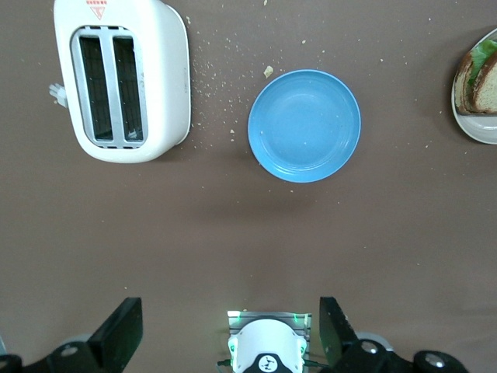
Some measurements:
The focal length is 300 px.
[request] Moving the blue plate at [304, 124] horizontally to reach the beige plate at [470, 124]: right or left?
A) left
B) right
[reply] B) right
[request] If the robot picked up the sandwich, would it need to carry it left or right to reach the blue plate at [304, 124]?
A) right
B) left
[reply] B) left
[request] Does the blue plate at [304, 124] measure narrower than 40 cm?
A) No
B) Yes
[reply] B) Yes
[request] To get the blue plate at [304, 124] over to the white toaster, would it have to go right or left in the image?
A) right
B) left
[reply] B) left
